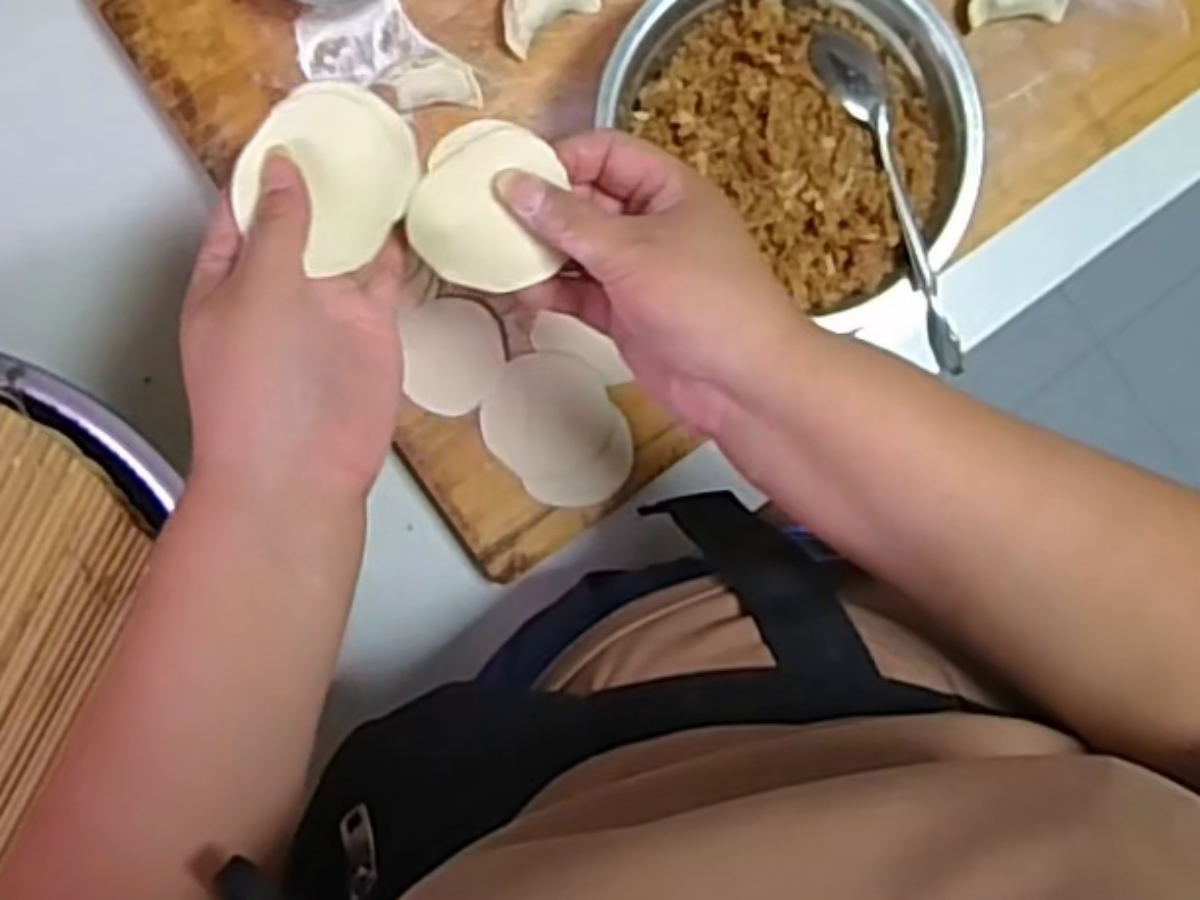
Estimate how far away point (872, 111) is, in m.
0.51
